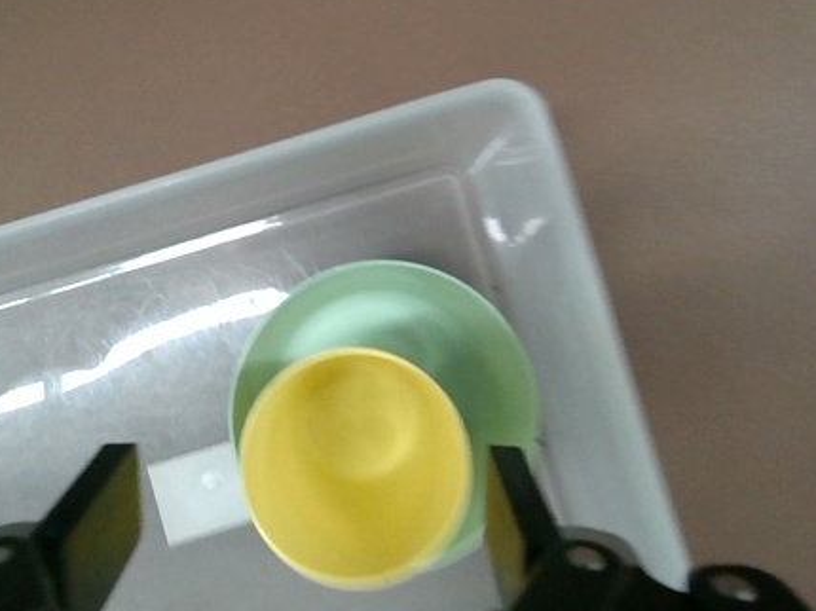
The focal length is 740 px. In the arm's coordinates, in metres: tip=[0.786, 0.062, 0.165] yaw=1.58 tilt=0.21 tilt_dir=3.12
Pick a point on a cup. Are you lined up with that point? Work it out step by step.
Cup: pixel (355, 469)
Spot straight below the gripper: (331, 417)
Gap right in the picture ≈ 0.010 m
Gap up in the picture ≈ -0.021 m
Picture right, in the arm's axes = (cos(yaw), sin(yaw)) = (cos(1.58), sin(1.58)) = (-0.009, 1.000)
Picture up, in the arm's axes = (-sin(yaw), cos(yaw)) = (-1.000, -0.009)
Move = gap right × picture right + gap up × picture up = 0.010 × (-0.009, 1.000) + (-0.021) × (-1.000, -0.009) = (0.021, 0.010) m
New position = tip + move = (0.786, 0.062) + (0.021, 0.010) = (0.807, 0.072) m
Distance to move = √(0.021² + 0.010²) = 0.023 m
Lined up (within 0.02 m)? 0.023 ≥ 0.02, so no
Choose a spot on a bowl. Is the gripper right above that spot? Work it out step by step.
Bowl: pixel (389, 312)
Spot straight below the gripper: (331, 417)
Gap right in the picture ≈ 0.026 m
Gap up in the picture ≈ 0.042 m
Picture right, in the arm's axes = (cos(yaw), sin(yaw)) = (cos(1.58), sin(1.58)) = (-0.009, 1.000)
Picture up, in the arm's axes = (-sin(yaw), cos(yaw)) = (-1.000, -0.009)
Move = gap right × picture right + gap up × picture up = 0.026 × (-0.009, 1.000) + 0.042 × (-1.000, -0.009) = (-0.042, 0.026) m
New position = tip + move = (0.786, 0.062) + (-0.042, 0.026) = (0.744, 0.088) m
Distance to move = √((-0.042)² + 0.026²) = 0.049 m
Lined up (within 0.02 m)? 0.049 ≥ 0.02, so no
